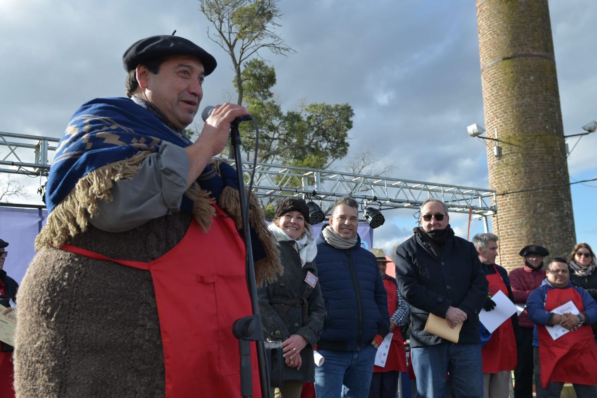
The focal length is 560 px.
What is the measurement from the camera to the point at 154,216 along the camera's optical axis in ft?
4.68

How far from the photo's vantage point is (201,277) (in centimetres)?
154

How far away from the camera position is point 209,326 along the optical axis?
1513mm

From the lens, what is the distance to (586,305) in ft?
19.3

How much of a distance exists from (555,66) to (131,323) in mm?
17679

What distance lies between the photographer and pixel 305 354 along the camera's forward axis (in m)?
3.74

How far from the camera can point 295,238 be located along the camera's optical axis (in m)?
4.14

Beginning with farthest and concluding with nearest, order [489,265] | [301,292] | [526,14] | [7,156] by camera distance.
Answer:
[526,14] > [7,156] > [489,265] > [301,292]

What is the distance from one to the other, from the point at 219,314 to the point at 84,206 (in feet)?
1.51

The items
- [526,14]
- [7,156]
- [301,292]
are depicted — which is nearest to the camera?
[301,292]

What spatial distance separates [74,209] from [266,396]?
0.71 m

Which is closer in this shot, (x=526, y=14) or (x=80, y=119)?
(x=80, y=119)

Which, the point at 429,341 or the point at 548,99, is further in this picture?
the point at 548,99

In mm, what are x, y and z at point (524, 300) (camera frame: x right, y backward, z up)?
(2724, -6773, -1227)

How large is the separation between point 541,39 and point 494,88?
1.93 m

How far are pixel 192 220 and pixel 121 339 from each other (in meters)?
0.38

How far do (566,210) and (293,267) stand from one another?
14371 mm

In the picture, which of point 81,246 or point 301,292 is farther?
point 301,292

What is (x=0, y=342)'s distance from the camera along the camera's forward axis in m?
5.05

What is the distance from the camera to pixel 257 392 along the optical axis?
164 cm

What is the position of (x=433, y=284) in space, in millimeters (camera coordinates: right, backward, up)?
(1088, -4531, -686)

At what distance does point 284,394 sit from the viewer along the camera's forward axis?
146 inches

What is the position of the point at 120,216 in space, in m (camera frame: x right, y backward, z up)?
(-0.44, -1.40, -0.04)
